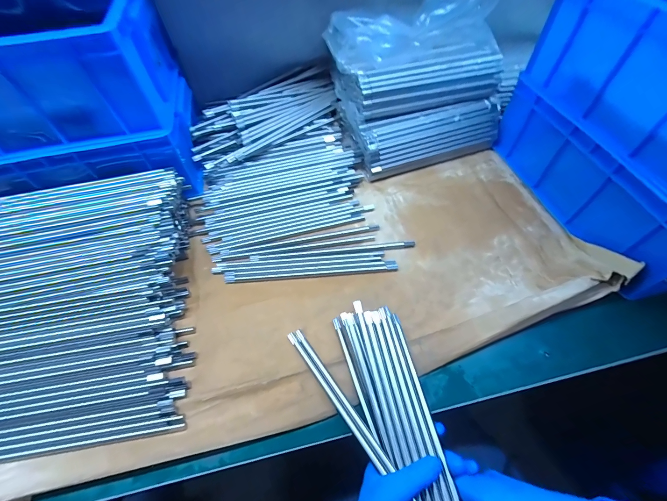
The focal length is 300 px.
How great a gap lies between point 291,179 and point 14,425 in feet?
1.46

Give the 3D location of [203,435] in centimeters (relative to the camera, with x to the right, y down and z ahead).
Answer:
(-13.5, 19.2, 31.2)

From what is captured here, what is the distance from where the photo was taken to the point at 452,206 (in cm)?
46.2

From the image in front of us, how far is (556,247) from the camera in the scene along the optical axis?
1.397 ft

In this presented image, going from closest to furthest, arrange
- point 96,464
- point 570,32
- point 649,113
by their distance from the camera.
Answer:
1. point 96,464
2. point 649,113
3. point 570,32

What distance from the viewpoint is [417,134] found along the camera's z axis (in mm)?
495

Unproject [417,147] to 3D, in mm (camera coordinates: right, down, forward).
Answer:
(139, -170, 497)

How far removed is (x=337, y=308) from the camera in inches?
15.40

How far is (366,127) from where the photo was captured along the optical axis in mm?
482

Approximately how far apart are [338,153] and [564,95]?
32.3 cm

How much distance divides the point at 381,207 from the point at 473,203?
0.14 m

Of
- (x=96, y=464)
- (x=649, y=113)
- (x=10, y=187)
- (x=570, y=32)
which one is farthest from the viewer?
(x=10, y=187)

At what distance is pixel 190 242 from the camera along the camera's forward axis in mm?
456

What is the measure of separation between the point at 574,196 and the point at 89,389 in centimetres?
66.5

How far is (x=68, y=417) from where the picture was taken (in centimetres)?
32.2

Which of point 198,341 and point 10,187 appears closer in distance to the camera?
point 198,341

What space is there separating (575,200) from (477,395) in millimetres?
313

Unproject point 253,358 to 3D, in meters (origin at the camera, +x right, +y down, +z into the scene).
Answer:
(-0.094, 0.128, 0.356)

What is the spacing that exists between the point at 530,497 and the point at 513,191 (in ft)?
1.33

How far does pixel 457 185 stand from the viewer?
497 mm

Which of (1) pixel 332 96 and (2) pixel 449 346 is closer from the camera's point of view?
(2) pixel 449 346

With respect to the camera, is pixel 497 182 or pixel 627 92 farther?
pixel 497 182

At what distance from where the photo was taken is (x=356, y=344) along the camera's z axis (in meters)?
0.34
